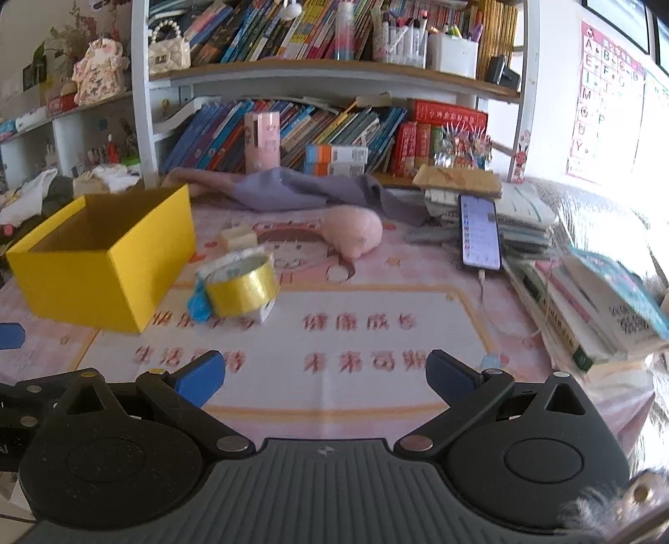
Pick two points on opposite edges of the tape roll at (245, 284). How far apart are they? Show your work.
Physical span ≈ 8.2 cm
Opposite edges: (207, 293), (274, 274)
Span in the image = sqrt((274 - 207)^2 + (293 - 274)^2) = 70 px
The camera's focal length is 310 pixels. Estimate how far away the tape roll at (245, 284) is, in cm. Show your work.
Depth = focal length * physical span / span in the image = 310 * 8.2 / 70 = 36.3 cm
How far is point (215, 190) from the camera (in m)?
0.638
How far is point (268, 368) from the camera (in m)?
0.306
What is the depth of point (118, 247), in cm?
27.8
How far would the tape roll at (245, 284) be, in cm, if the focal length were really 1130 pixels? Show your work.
Depth = focal length * physical span / span in the image = 1130 * 8.2 / 70 = 132.4 cm
